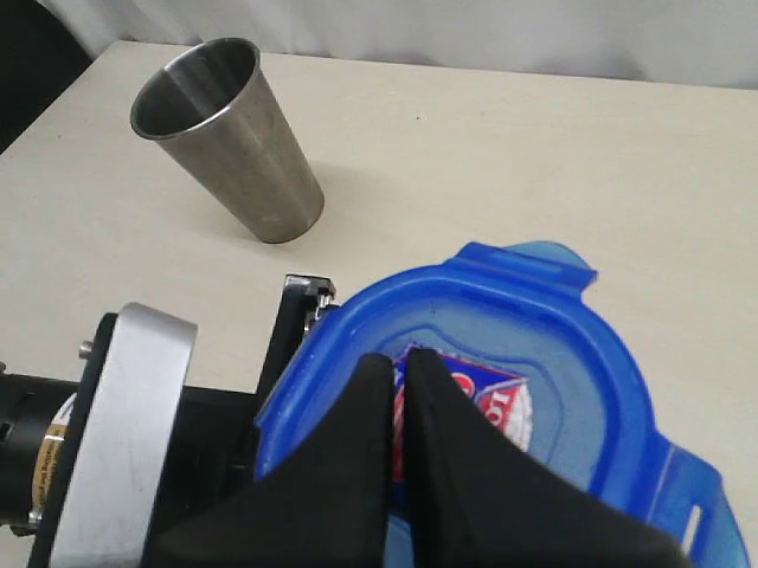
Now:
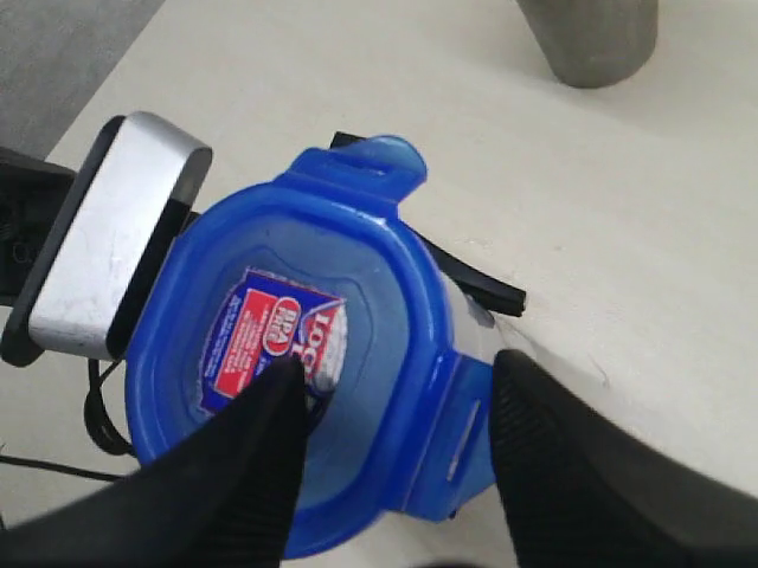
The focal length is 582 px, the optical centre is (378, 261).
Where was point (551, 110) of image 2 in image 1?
[253, 262]
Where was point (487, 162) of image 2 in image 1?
[204, 307]
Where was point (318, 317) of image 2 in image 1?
moved
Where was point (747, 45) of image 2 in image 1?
[381, 205]
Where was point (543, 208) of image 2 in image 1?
[242, 337]
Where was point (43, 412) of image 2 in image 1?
out of view
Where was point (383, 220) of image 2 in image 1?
moved
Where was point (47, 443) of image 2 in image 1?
out of view
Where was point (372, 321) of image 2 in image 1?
moved
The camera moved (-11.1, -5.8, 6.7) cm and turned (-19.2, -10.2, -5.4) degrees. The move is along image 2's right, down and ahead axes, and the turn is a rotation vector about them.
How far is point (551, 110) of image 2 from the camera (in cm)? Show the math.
In image 1: (253, 262)
Lens distortion: small
Without the rotation = (253, 262) rotated by (19.2, 10.2, 5.4) degrees = (365, 54)
Shift in x = 365 - 551 = -186 px
Pixels from centre = 365 - 378 = -13 px
Depth = (focal length * move right - pixels from centre * move ahead) / shift = (582 * (-11.1) - (-13) * 6.7) / (-186) = (-6460.2 - (-87.1)) / (-186) = -6373.1 / (-186) = 34.3 cm
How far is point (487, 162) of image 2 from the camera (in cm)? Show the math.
In image 1: (204, 307)
Lens distortion: small
Without the rotation = (204, 307) rotated by (19.2, 10.2, 5.4) degrees = (315, 98)
Shift in x = 315 - 487 = -172 px
Pixels from centre = 315 - 378 = -63 px
Depth = (focal length * move right - pixels from centre * move ahead) / shift = (582 * (-11.1) - (-63) * 6.7) / (-172) = (-6460.2 - (-422.1)) / (-172) = -6038.1 / (-172) = 35.1 cm
